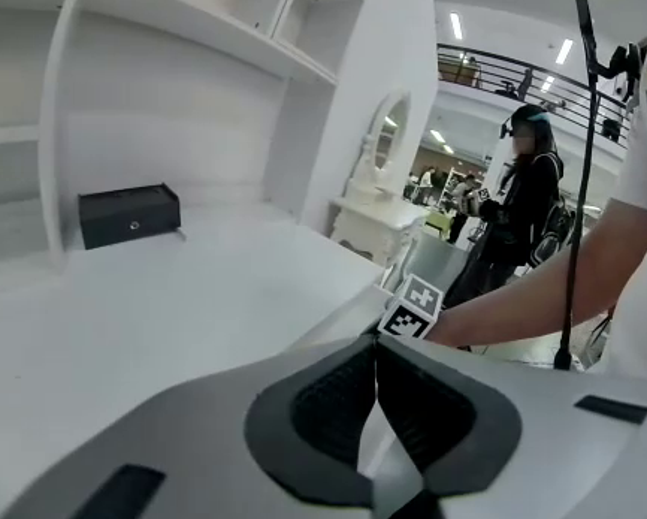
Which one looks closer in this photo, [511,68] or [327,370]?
[327,370]

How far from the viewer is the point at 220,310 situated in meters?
0.403

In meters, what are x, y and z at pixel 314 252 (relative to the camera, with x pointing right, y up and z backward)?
(-0.027, 0.021, -0.670)

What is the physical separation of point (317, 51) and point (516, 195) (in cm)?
107.2

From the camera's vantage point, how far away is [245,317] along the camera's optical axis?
0.405 m

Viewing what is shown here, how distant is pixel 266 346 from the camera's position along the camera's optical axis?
1.195 feet

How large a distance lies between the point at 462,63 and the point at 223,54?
412.2 centimetres

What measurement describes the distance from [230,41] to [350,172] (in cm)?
103.1

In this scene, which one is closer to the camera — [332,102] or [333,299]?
[333,299]

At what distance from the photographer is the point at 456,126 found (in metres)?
3.079

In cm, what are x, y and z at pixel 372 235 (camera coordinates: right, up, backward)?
(27.2, 13.2, -123.3)

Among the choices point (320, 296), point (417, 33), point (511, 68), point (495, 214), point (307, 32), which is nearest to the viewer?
point (320, 296)

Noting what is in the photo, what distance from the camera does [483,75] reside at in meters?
2.368

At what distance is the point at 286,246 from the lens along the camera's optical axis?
65.8 centimetres

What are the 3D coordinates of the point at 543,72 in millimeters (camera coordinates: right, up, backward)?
(3416, 3011, -1767)

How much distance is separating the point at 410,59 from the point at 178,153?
5.241ft

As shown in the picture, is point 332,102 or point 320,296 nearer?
point 320,296

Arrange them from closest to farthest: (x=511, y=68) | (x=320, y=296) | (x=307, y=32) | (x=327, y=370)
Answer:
(x=327, y=370), (x=320, y=296), (x=307, y=32), (x=511, y=68)

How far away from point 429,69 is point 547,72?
2917 mm

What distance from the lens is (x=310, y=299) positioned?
1.596 ft

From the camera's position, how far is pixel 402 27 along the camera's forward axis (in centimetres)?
89.2

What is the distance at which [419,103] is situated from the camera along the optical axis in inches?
63.22

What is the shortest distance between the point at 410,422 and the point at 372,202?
1450 mm
